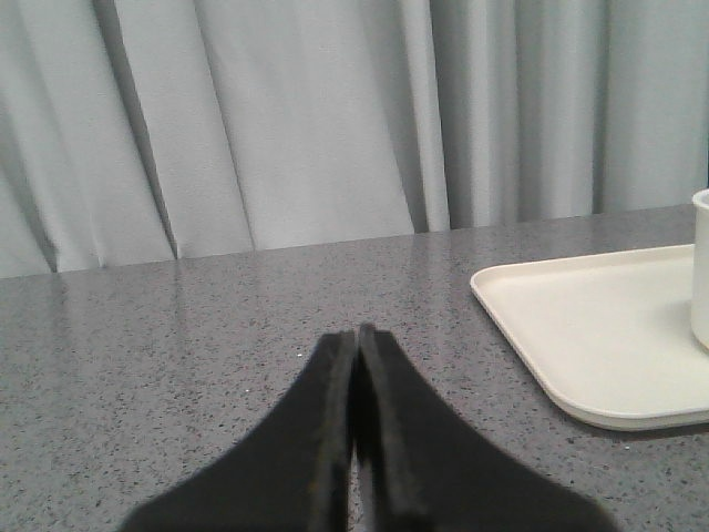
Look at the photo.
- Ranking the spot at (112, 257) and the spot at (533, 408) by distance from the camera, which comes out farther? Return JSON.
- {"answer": "spot at (112, 257)"}
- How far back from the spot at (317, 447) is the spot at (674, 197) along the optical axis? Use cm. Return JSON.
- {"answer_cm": 58.7}
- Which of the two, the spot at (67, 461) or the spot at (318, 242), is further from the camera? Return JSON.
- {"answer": "spot at (318, 242)"}
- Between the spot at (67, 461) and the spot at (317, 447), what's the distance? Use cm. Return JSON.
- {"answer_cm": 27.5}
